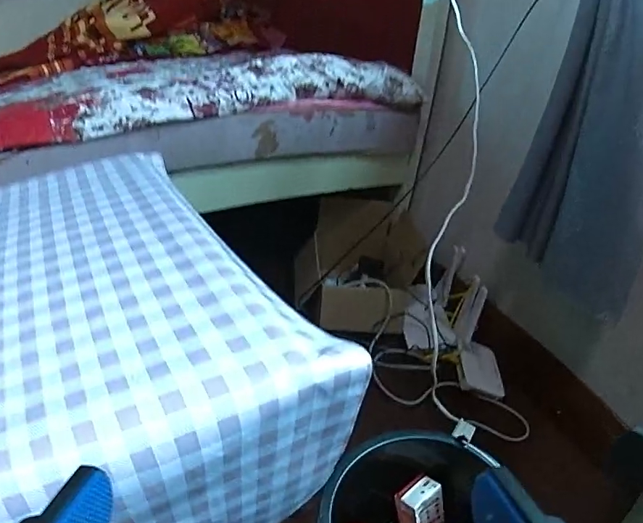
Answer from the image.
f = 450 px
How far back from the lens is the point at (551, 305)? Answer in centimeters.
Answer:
91.7 centimeters.
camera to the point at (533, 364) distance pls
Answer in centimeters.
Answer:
94.8 centimeters.
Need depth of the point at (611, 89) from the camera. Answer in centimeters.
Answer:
56.8 centimeters.
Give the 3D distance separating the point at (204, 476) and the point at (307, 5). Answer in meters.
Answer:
1.493 meters.
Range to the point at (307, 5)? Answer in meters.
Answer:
1.346 meters.
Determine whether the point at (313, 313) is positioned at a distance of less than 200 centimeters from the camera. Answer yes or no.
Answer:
Yes.
